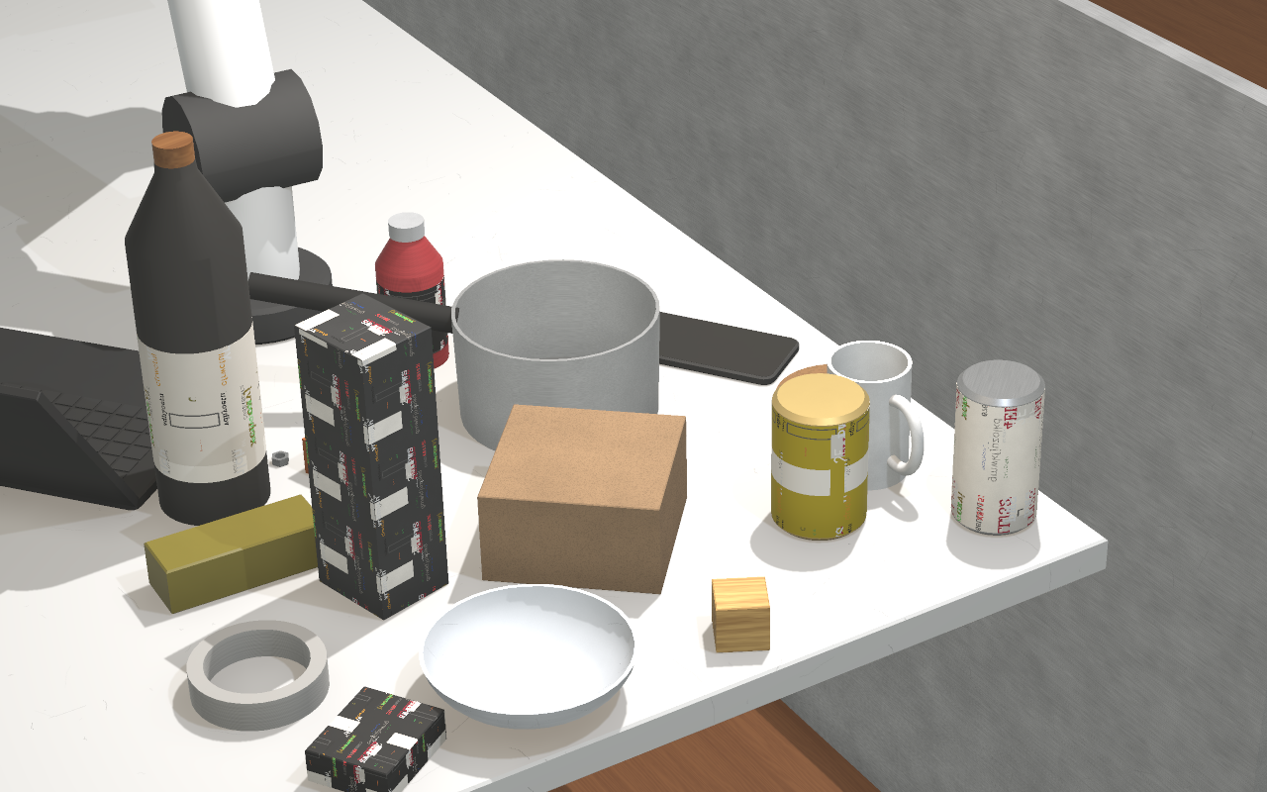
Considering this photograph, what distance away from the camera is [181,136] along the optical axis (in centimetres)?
197.4

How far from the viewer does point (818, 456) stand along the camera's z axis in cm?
201.2

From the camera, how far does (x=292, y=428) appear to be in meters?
2.214

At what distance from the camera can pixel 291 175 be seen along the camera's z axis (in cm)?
228.8

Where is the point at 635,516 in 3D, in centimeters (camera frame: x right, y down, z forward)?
(0.2, 8.8, 196.5)

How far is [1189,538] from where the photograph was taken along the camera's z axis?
2261mm

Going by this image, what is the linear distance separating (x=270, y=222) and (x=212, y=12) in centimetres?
18.9

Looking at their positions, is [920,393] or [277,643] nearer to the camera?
[277,643]

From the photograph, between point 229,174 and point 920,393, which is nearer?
point 229,174

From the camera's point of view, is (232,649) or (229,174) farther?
(229,174)

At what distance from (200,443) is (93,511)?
0.125 meters

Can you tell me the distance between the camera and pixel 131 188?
2.602m

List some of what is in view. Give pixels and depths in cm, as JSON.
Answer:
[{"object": "cube", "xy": [740, 614], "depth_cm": 191.7}, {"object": "can", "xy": [820, 456], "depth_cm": 201.2}]

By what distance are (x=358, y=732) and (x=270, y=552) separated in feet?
0.768

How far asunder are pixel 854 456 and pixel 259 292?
0.511m

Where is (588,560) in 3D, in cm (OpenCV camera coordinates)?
(-3.3, 12.2, 199.3)

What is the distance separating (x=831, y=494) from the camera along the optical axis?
6.659 ft

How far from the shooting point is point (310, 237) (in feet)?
8.223
